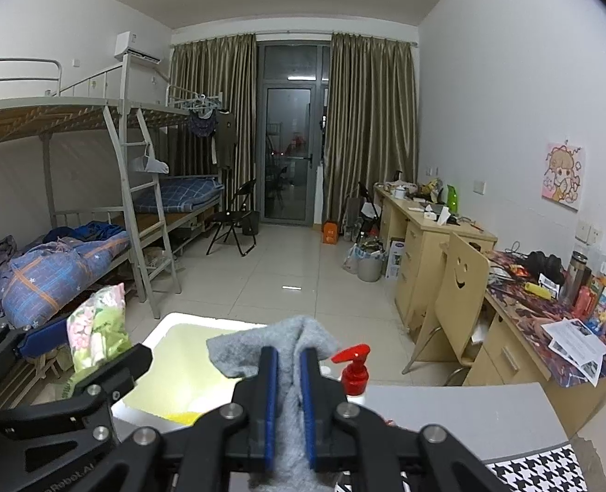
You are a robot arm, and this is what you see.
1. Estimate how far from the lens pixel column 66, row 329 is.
roughly 0.14 m
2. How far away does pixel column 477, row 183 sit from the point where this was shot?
roughly 1.88 m
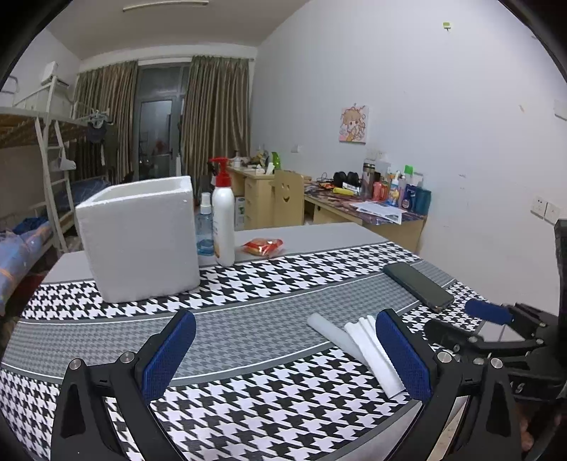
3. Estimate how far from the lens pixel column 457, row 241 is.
roughly 0.90 m
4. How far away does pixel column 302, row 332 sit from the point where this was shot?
roughly 0.27 m
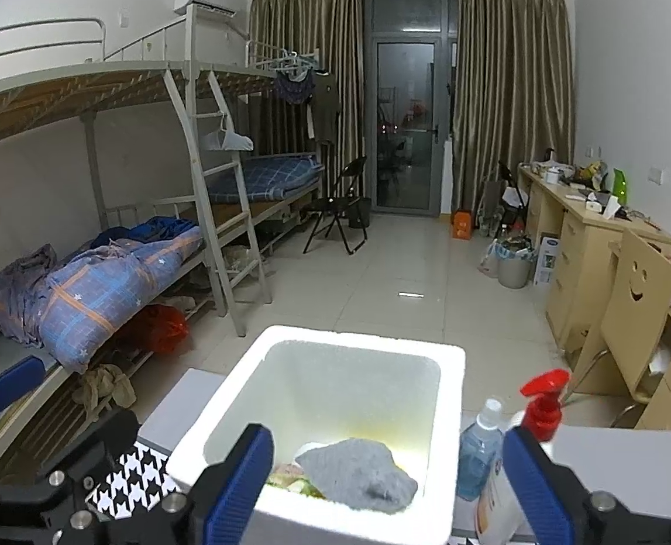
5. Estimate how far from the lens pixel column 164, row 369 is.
roughly 1.69 m
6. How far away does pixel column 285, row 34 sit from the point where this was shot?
roughly 3.27 m
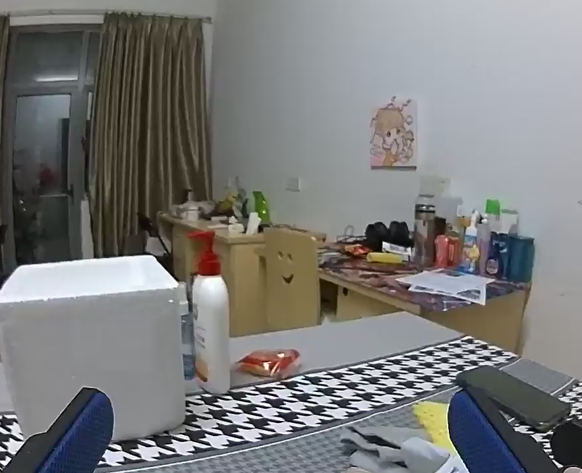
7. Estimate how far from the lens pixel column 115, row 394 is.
roughly 0.34 m
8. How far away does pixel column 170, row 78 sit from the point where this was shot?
roughly 3.73 m
